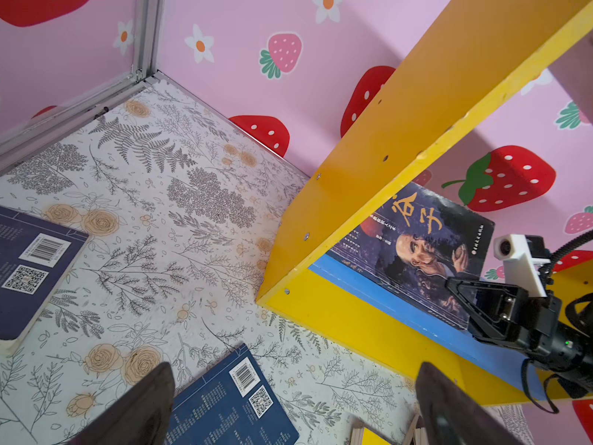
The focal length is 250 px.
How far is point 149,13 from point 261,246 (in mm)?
471

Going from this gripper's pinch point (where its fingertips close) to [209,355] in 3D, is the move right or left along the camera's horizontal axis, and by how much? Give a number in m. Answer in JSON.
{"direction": "left", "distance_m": 0.111}

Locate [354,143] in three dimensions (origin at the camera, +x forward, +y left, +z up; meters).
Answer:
(0.327, -0.075, 0.095)

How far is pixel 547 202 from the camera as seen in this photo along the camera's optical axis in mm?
599

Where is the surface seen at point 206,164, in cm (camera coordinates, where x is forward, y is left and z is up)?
(48.1, 17.3, 10.3)

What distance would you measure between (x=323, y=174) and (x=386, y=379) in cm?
35.9

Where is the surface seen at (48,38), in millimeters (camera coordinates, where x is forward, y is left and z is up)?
(355, 343, 239)

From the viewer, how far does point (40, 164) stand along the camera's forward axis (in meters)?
0.33

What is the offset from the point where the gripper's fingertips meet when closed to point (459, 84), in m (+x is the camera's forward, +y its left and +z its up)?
(0.090, -0.118, 0.147)

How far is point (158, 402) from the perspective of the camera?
7.9 cm

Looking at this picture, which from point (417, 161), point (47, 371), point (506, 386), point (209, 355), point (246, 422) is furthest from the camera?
point (506, 386)

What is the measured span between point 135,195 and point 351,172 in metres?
0.32

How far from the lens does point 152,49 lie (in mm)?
538

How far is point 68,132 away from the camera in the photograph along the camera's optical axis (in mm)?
376

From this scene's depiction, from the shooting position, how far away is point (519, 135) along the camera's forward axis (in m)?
0.52

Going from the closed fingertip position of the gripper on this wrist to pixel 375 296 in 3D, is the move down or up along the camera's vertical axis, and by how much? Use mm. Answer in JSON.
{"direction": "down", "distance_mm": 34}

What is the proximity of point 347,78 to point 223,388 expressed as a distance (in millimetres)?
551

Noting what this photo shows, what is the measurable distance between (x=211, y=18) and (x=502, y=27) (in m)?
0.51

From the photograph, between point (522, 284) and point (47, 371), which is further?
point (522, 284)

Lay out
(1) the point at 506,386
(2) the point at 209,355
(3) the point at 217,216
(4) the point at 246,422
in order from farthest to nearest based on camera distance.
(1) the point at 506,386 > (3) the point at 217,216 > (2) the point at 209,355 > (4) the point at 246,422

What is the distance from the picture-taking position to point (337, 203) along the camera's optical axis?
0.916ft

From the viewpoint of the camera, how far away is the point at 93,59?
446 mm

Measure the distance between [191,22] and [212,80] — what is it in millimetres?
99

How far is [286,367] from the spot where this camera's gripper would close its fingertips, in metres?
0.30

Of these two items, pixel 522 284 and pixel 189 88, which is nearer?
pixel 522 284

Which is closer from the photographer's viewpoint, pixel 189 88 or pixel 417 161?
pixel 417 161

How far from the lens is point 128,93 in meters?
0.49
